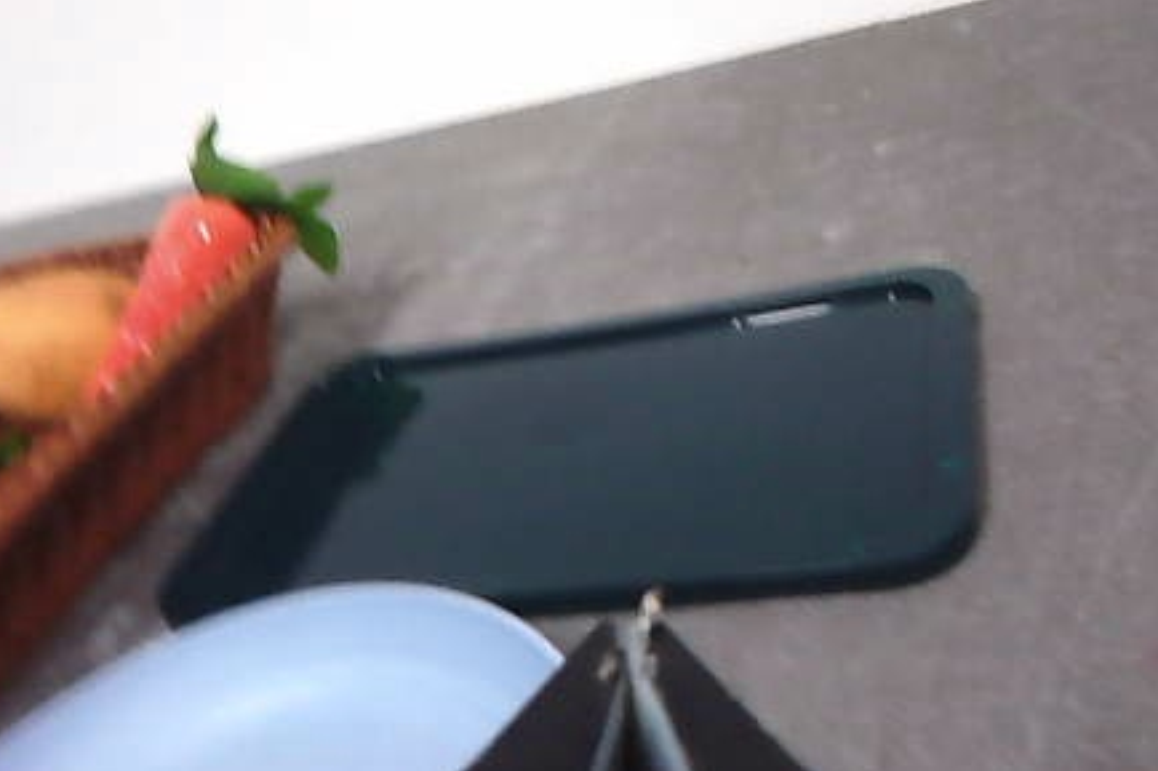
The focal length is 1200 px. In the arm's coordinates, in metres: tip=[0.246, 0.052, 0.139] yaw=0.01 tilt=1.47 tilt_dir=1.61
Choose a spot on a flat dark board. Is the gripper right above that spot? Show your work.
Flat dark board: at (665, 449)
Where the gripper would land: below the picture
Error right in the picture ≈ -0.015 m
Error up in the picture ≈ 0.240 m
Picture right, in the arm's axes = (cos(yaw), sin(yaw)) = (cos(0.01), sin(0.01)) = (1.000, 0.010)
Picture up, in the arm's axes = (-sin(yaw), cos(yaw)) = (-0.010, 1.000)
Move = error right × picture right + error up × picture up = -0.015 × (1.000, 0.010) + 0.240 × (-0.010, 1.000) = (-0.017, 0.240) m
Target = tip + move = (0.246, 0.052) + (-0.017, 0.240) = (0.229, 0.292) m
Distance to move = √((-0.017)² + 0.240²) = 0.241 m
Lined up (within 0.02 m)? 0.241 ≥ 0.02, so no
